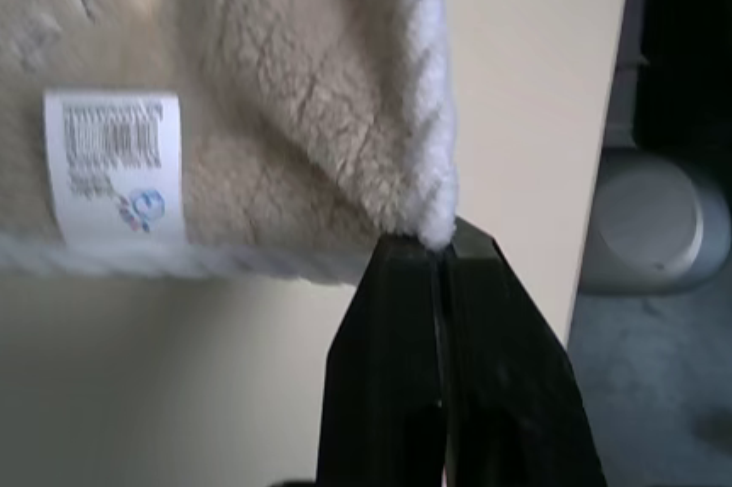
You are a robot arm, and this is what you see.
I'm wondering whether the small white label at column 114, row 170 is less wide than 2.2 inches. yep
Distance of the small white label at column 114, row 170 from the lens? The small white label at column 114, row 170 sits about 15.5 centimeters away.
